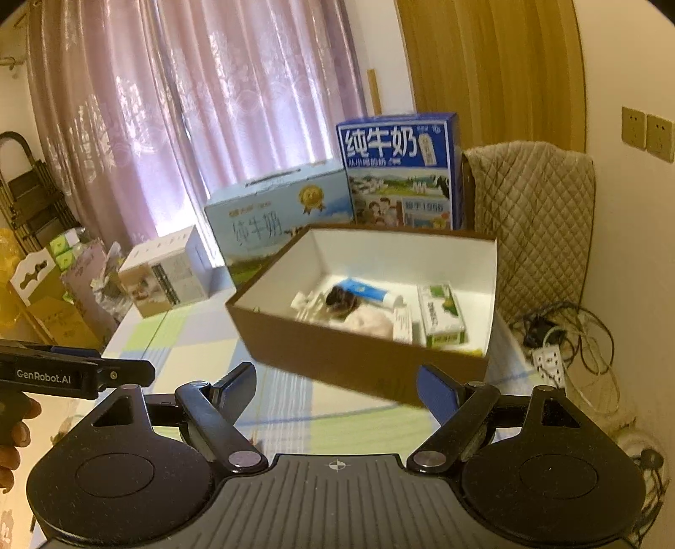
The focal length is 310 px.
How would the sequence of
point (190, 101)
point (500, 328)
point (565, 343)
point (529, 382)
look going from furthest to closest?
point (190, 101), point (565, 343), point (500, 328), point (529, 382)

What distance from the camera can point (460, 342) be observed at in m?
0.428

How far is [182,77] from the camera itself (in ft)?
3.563

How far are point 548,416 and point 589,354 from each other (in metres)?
0.906

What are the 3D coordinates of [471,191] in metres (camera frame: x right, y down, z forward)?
(0.293, -0.219, 0.623)

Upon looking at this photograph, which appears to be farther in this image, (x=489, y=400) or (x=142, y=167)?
(x=142, y=167)

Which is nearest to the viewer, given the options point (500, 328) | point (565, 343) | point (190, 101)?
point (500, 328)

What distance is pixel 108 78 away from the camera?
39.40 inches

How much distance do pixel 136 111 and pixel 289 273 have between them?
4.612 feet

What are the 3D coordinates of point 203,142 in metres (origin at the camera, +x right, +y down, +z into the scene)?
(-0.643, -0.719, 1.305)

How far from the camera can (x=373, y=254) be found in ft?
1.839

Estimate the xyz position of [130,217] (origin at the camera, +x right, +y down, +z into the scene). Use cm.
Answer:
(-116.3, -42.1, 147.1)

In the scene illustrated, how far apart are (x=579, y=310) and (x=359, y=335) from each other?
0.838 metres

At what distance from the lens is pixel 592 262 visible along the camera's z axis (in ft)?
2.309

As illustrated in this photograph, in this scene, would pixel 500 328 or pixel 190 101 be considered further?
pixel 190 101

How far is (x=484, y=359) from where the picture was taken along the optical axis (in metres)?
0.271

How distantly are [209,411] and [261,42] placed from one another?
155.0 cm

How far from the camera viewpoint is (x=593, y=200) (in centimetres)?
62.6

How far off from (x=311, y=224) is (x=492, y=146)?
443 millimetres

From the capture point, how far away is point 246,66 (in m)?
1.128

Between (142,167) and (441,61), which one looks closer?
(441,61)

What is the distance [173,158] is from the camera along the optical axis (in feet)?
4.374

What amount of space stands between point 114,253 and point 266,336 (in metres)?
1.122
